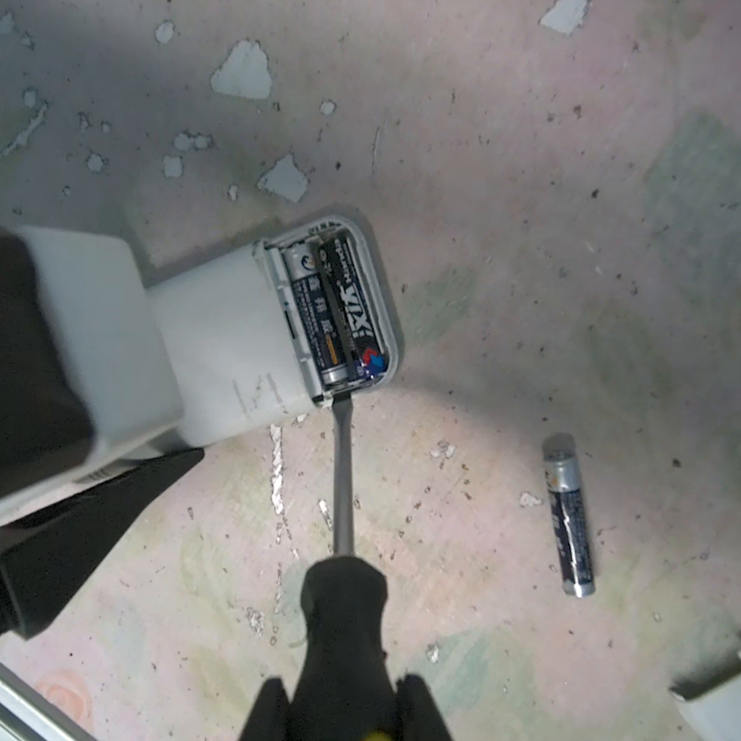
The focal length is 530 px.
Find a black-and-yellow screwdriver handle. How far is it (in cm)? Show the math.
Location: (331, 714)
Endpoints: (292, 699), (397, 707)
Apparent size = √((397 − 292)² + (707 − 699)²) = 105 px
Physical size ≈ 1.7 cm
Depth = focal length × physical size ÷ apparent size = 530 × 1.7 ÷ 105 = 8.6 cm
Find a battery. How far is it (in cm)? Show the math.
Location: (320, 333)
Endpoints: (293, 246), (338, 383)
Apparent size = √((338 − 293)² + (383 − 246)²) = 144 px
Physical size ≈ 4.4 cm
Depth = focal length × physical size ÷ apparent size = 530 × 4.4 ÷ 144 = 16.2 cm
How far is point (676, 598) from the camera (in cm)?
17.0
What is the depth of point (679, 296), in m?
0.158
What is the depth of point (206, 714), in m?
0.214
